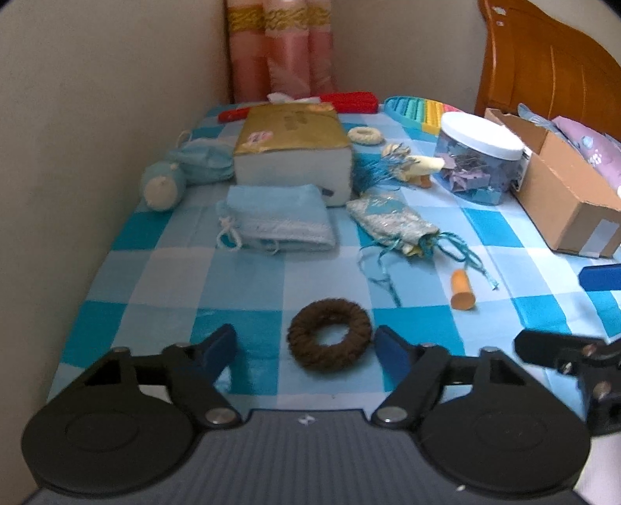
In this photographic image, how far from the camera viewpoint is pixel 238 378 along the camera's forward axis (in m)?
0.14

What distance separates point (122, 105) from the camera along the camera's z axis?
0.726 ft

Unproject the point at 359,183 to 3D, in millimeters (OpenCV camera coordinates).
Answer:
(49, -69, 285)

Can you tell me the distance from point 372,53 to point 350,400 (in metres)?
1.23

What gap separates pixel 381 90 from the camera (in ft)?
3.52

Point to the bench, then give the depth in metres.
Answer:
[247, 280], 0.196 metres

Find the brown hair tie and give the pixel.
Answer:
(329, 338)

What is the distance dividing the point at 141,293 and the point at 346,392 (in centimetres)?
15.5

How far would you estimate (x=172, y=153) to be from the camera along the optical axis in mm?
265

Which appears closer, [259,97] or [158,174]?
[158,174]

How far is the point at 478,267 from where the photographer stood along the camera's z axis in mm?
203

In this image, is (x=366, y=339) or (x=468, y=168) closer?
(x=366, y=339)

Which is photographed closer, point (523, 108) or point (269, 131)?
point (269, 131)

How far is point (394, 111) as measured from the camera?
45.0 centimetres

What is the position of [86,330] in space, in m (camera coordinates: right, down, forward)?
(-0.161, 0.055, 0.159)

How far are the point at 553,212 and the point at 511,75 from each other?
41.95 inches

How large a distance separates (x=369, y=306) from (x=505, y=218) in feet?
0.65

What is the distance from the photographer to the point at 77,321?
6.43 inches

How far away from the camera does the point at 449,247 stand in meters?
0.22
